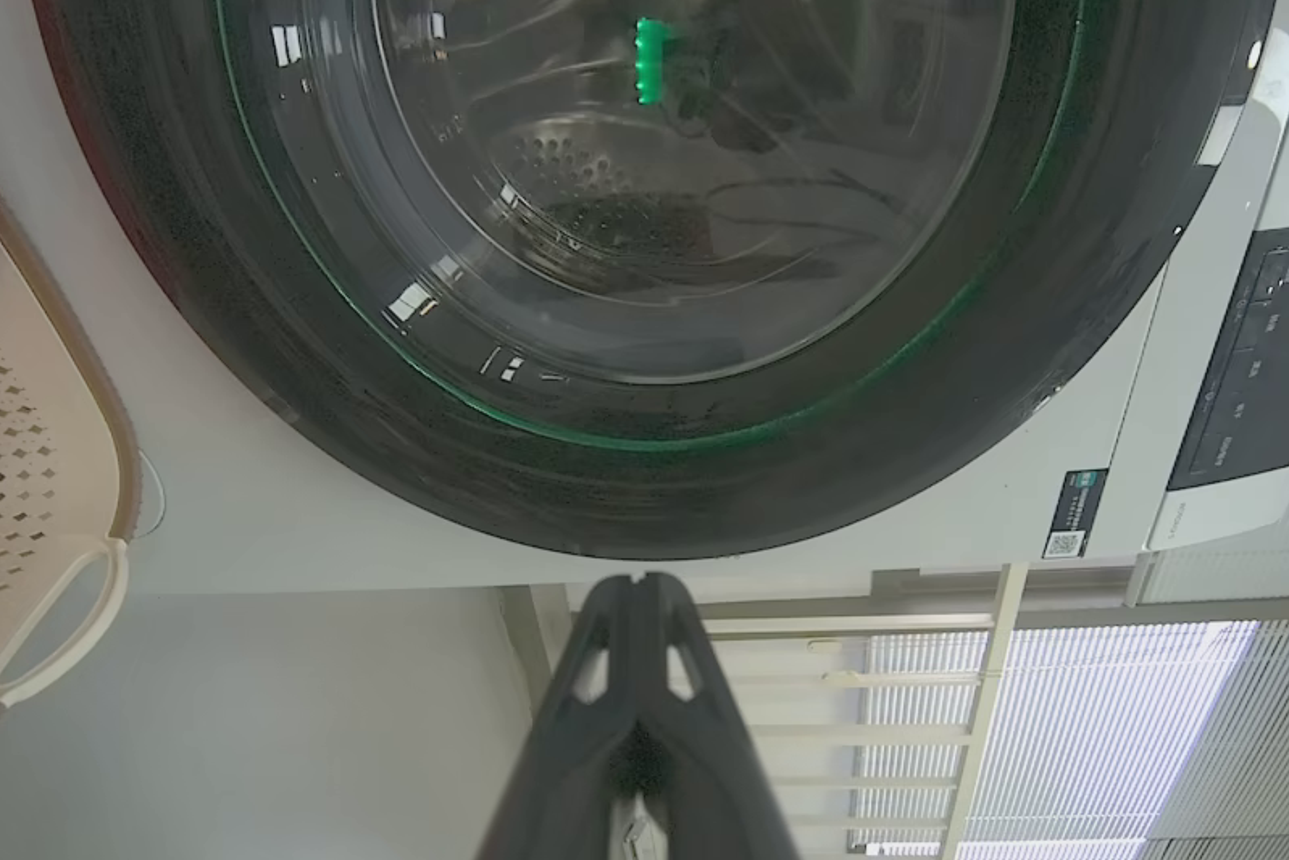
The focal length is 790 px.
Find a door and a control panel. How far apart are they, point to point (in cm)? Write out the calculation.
Door: at (1054, 357), depth ≈ 35.8 cm
Control panel: at (1283, 357), depth ≈ 42.3 cm
Offset across the image ≈ 16.4 cm
Depth offset = 42.3 - 35.8 = 6.5 cm
Distance = sqrt(offset across the image^2 + depth offset^2) = sqrt(16.4^2 + 6.5^2) = 17.6 cm
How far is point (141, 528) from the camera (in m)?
0.49
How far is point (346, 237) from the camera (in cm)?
38.2
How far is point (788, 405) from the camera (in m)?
0.40
